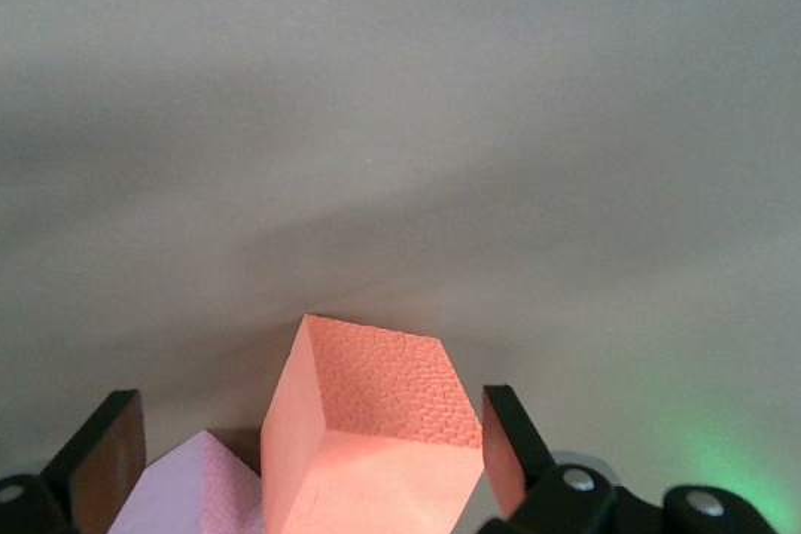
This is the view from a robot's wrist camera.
Input: Suppose the robot picks up the pink block at <195, 494>, then the orange block at <371, 435>. Which way does its hand move between the picks, left or right?
[1] right
[2] left
Output: [1]
Input: Counting objects from the left edge of the photo, would the pink block at <195, 494> be counted before the orange block at <371, 435>?
[1] yes
[2] no
Output: [1]
